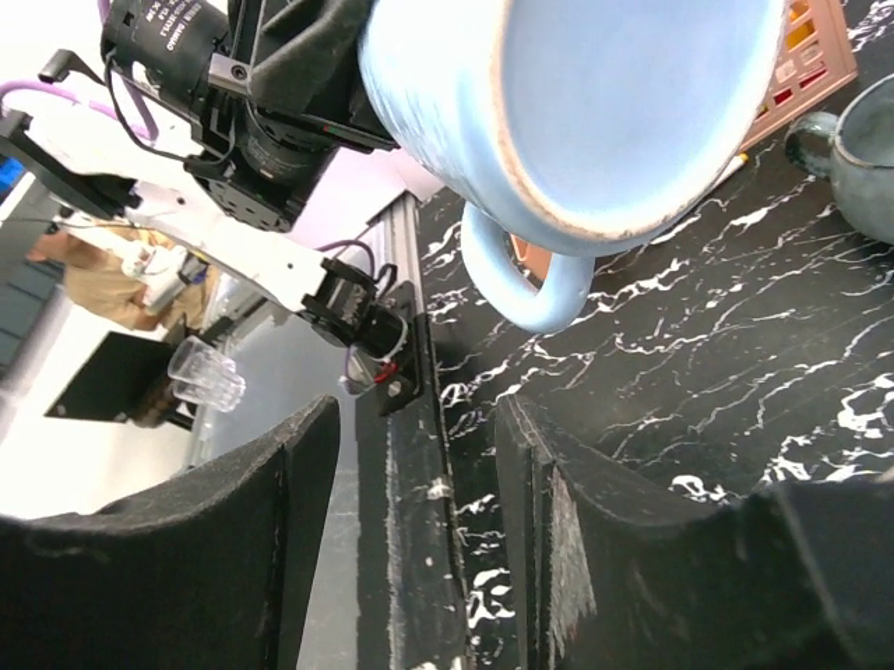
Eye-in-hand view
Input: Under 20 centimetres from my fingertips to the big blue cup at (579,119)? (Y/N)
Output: Y
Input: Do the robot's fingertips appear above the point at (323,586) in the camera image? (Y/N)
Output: Y
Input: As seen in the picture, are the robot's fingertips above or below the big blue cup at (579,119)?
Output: below
